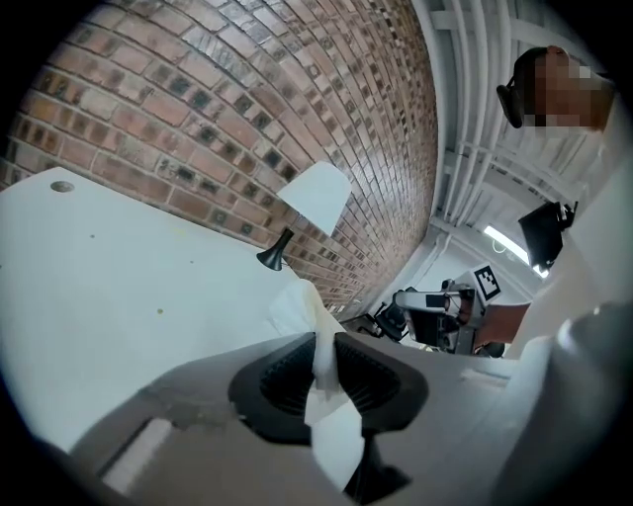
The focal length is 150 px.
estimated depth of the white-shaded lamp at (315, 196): 37.9 cm
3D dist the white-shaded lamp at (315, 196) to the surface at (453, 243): 334.3 cm
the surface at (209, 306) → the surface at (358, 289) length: 165.4 cm
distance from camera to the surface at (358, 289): 170.3 cm
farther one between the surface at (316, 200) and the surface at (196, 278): the surface at (316, 200)
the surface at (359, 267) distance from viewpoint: 133.8 cm
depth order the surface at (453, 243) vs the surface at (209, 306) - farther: the surface at (453, 243)
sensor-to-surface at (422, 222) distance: 211.4 cm
